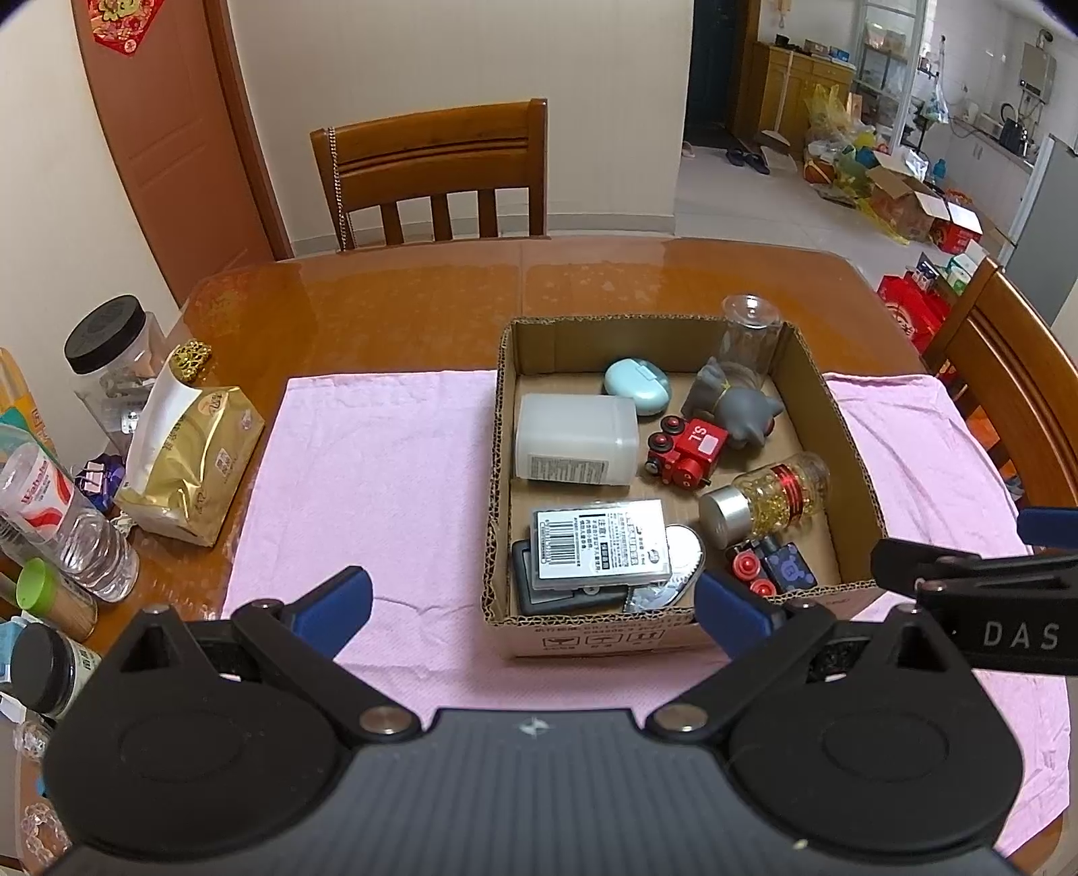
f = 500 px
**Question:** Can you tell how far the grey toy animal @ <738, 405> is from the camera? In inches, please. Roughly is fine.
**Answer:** The grey toy animal @ <738, 405> appears at a camera distance of 14in.

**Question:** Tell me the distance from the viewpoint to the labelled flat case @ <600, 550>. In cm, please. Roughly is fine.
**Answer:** The labelled flat case @ <600, 550> appears at a camera distance of 30cm.

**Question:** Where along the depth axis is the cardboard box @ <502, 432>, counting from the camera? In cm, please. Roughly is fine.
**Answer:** The z-distance from the camera to the cardboard box @ <502, 432> is 32cm.

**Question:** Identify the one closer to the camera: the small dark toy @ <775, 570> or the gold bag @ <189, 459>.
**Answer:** Of the small dark toy @ <775, 570> and the gold bag @ <189, 459>, nearest the camera position is the small dark toy.

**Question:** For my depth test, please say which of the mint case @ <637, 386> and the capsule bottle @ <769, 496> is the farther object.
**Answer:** Of the mint case @ <637, 386> and the capsule bottle @ <769, 496>, the one farther from the camera is the mint case.

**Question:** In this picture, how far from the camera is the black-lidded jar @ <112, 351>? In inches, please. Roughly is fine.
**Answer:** The black-lidded jar @ <112, 351> appears at a camera distance of 12in.

